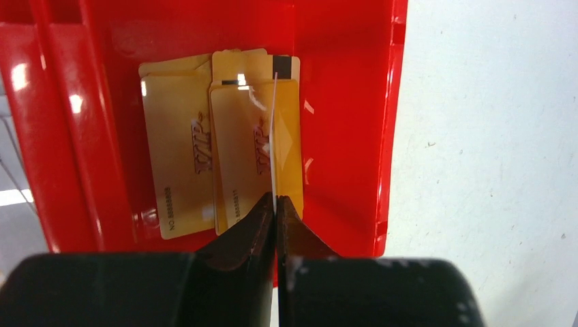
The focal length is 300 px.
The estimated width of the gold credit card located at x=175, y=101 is 2.9 centimeters.
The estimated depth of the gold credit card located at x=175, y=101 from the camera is 14.4 centimeters.
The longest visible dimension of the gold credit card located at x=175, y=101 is 8.4 centimeters.
